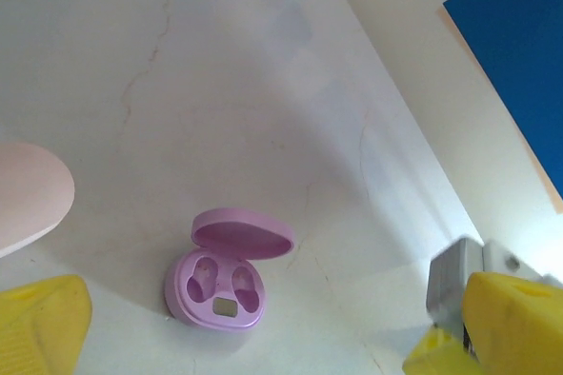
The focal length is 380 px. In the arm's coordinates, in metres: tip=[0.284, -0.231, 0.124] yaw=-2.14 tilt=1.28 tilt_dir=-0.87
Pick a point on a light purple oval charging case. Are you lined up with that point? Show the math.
Light purple oval charging case: pixel (214, 289)
Where the gripper would land, going straight down: (91, 363)
Error right in the image ≈ 0.047 m
Error up in the image ≈ 0.038 m
Image right, in the arm's axes = (cos(yaw), sin(yaw)) = (cos(-2.14), sin(-2.14)) = (-0.539, -0.842)
Image up, in the arm's axes = (-sin(yaw), cos(yaw)) = (0.842, -0.539)
Move = error right × image right + error up × image up = 0.047 × (-0.539, -0.842) + 0.038 × (0.842, -0.539) = (0.007, -0.060) m
New position = tip + move = (0.284, -0.231) + (0.007, -0.060) = (0.291, -0.291) m
Length of the move = √(0.007² + (-0.060)²) = 0.060 m
Lined up (within 0.02 m)? 0.060 ≥ 0.02, so no
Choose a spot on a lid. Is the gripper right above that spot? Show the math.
Lid: pixel (246, 234)
Where the gripper would land, going straight down: (91, 363)
Error right in the image ≈ 0.044 m
Error up in the image ≈ 0.059 m
Image right, in the arm's axes = (cos(yaw), sin(yaw)) = (cos(-2.14), sin(-2.14)) = (-0.539, -0.842)
Image up, in the arm's axes = (-sin(yaw), cos(yaw)) = (0.842, -0.539)
Move = error right × image right + error up × image up = 0.044 × (-0.539, -0.842) + 0.059 × (0.842, -0.539) = (0.026, -0.069) m
New position = tip + move = (0.284, -0.231) + (0.026, -0.069) = (0.310, -0.300) m
Length of the move = √(0.026² + (-0.069)²) = 0.074 m
Lined up (within 0.02 m)? 0.074 ≥ 0.02, so no
